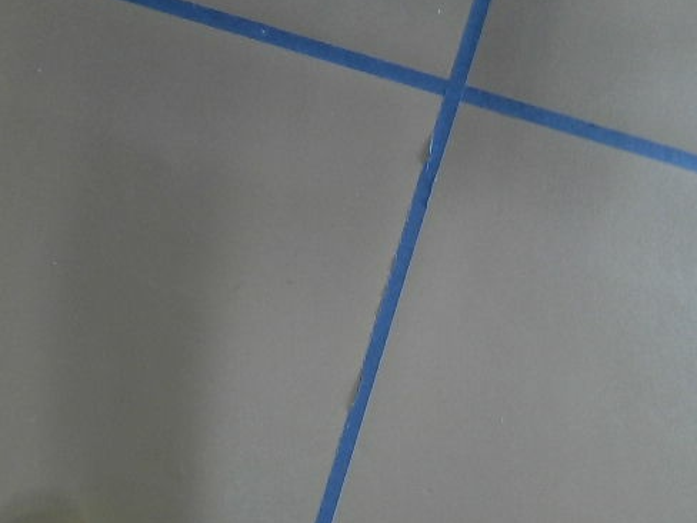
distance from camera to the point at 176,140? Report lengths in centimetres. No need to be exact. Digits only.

39

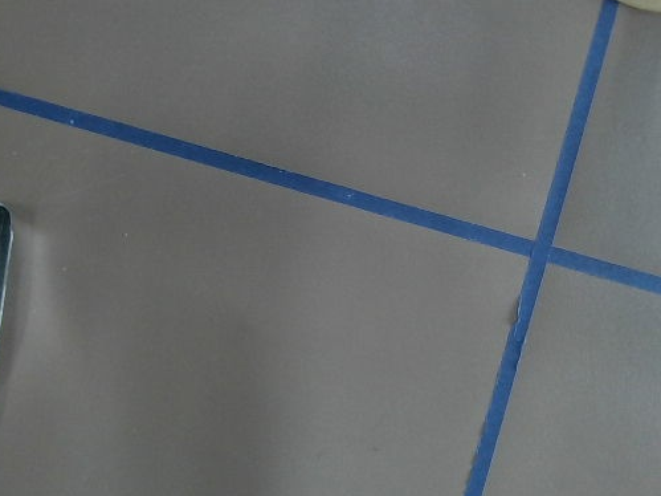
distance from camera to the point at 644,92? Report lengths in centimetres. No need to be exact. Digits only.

37

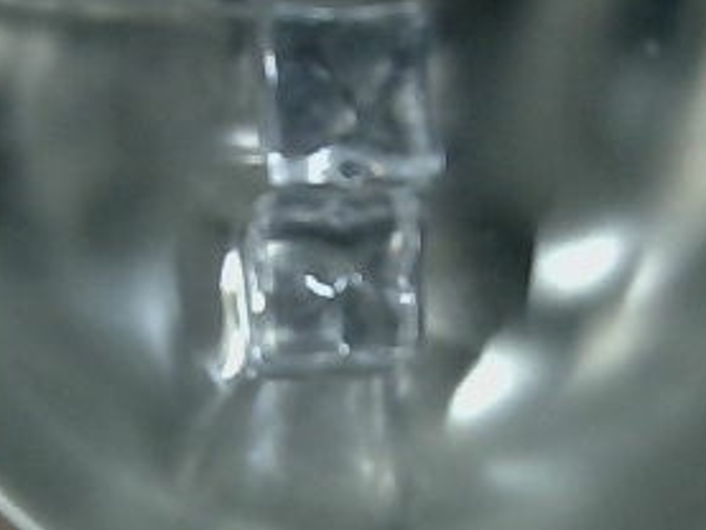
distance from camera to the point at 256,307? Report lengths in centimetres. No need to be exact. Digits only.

12

